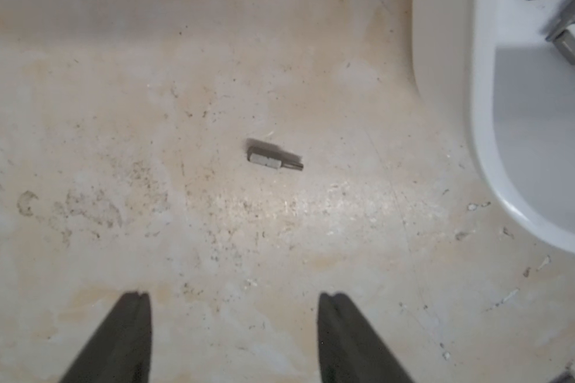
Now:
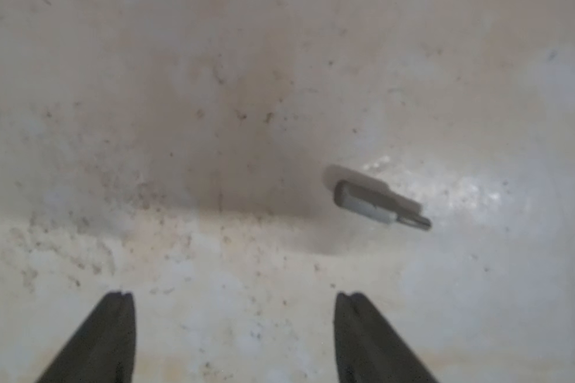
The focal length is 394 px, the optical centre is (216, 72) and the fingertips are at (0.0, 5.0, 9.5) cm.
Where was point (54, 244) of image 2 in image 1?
[82, 209]
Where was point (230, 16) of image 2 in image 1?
[177, 59]
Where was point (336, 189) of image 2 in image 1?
[248, 152]
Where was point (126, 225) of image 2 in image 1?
[127, 191]
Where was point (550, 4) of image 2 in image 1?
[341, 39]
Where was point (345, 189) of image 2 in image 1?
[253, 151]
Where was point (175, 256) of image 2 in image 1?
[158, 208]
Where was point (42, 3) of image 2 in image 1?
[74, 62]
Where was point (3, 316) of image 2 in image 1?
[49, 267]
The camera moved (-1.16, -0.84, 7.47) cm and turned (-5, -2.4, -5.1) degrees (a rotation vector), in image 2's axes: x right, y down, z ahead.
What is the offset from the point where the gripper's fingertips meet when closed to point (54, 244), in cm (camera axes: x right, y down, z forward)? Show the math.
Match in image 1: (82, 209)
Lens distortion: small
With the camera's turn undone = (82, 209) rotated by (5, 2.4, 5.1) degrees = (94, 159)
Shift in y = 159 - 244 = -85 px
Pixels from centre = 159 - 72 = 87 px
Depth = (focal length * move down - pixels from centre * move ahead) / shift = (394 * (-0.84) - 87 * 7.47) / (-85) = (-330.96 - 649.89) / (-85) = -980.85 / (-85) = 11.5 cm
Right of the camera ≈ -4.8 cm
Down from the camera ≈ 4.7 cm
Offset = (right, down, depth) - fingertips = (-4.8, 4.7, 11.5) - (0.0, 5.0, 9.5) = (-4.8, -0.3, 2.0) cm
Is that point where the fingertips would close? no
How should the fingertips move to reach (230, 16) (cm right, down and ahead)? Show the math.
Match in image 1: (177, 59)
Lens distortion: small
With the camera's turn undone = (177, 59) rotated by (5, 2.4, 5.1) degrees = (196, 22)
Shift in x = 196 - 230 = -34 px
Pixels from centre = 196 - 216 = -20 px
Depth = (focal length * move right - pixels from centre * move ahead) / shift = (394 * (-1.16) - (-20) * 7.47) / (-34) = (-457.04 - (-149.4)) / (-34) = -307.64 / (-34) = 9.0 cm
Right of the camera = (x - centre x) * depth / focal length = (230 - 216) * 9.0 / 394 = 0.3 cm
Down from the camera = (y - centre y) * depth / focal length = (16 - 72) * 9.0 / 394 = -1.3 cm
Offset = (right, down, depth) - fingertips = (0.3, -1.3, 9.0) - (0.0, 5.0, 9.5) = (0.3, -6.3, -0.5) cm
Is that point where the fingertips would close? no
